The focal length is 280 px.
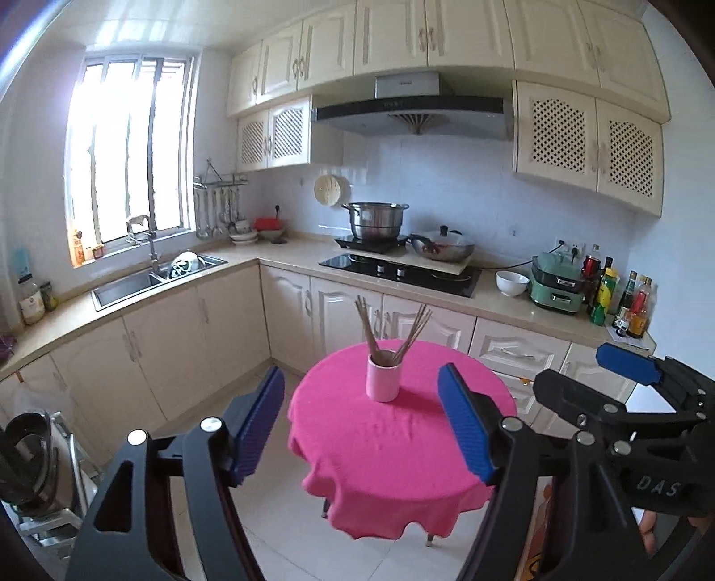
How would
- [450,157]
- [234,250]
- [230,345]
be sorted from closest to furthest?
1. [450,157]
2. [230,345]
3. [234,250]

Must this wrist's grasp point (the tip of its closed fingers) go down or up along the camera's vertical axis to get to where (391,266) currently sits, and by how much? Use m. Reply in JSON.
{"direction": "up", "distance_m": 0.197}

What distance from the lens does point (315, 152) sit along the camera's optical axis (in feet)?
4.712

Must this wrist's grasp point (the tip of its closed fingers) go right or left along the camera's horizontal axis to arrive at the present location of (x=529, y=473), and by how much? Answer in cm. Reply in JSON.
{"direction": "right", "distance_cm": 5.1}

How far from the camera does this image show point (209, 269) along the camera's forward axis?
51.66 inches

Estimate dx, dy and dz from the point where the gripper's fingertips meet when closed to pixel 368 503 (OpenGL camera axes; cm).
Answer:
(1.6, -34.6, -28.2)

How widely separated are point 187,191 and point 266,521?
199.2cm

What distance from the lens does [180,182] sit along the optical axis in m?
1.487

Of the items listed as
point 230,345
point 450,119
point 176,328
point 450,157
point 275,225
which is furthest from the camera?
point 275,225

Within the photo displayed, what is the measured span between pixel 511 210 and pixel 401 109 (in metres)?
0.772

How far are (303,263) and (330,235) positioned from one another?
58.2 cm

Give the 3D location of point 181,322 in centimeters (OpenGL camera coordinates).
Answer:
(-88.0, -11.5, -115.0)

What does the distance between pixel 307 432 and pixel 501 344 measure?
78.6cm

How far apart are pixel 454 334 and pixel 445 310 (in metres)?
0.105

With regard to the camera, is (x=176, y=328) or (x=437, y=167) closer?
(x=176, y=328)

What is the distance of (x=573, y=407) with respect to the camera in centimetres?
8.2

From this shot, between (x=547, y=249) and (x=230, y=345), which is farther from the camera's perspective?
(x=230, y=345)

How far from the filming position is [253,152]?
1.631 meters

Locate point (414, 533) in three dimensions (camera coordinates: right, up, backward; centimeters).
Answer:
(21.9, -94.0, -79.1)

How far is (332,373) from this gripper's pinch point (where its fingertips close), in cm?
63.7

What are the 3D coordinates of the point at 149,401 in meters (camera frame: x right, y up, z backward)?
(-1.068, -0.516, -1.016)

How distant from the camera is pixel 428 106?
848mm

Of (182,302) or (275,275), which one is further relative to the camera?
(275,275)

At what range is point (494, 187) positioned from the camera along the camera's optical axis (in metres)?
1.250

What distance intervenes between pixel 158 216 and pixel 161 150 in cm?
47.1

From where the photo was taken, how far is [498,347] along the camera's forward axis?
964mm

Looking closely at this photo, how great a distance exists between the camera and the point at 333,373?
29.28 inches
